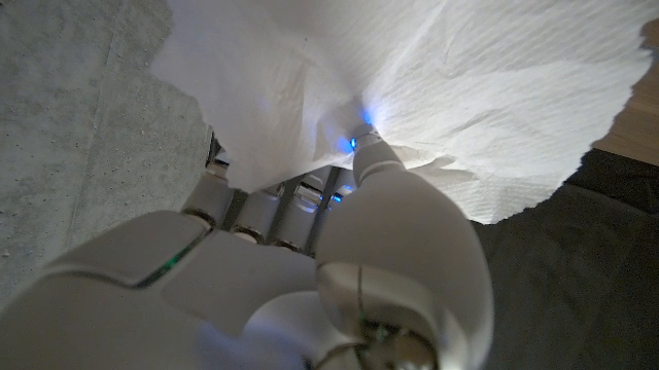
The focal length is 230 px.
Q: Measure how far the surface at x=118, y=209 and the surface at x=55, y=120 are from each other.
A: About 189 millimetres
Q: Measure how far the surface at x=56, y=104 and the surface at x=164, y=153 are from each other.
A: About 216 millimetres
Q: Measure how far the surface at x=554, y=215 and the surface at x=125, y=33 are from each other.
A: About 1014 millimetres
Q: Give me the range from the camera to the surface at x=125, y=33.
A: About 385 millimetres
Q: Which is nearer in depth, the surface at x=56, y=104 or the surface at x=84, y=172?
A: The surface at x=56, y=104
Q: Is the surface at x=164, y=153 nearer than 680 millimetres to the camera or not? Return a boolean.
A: True
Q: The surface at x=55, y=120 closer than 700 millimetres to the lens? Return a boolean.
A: True
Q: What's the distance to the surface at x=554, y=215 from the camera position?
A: About 601 millimetres
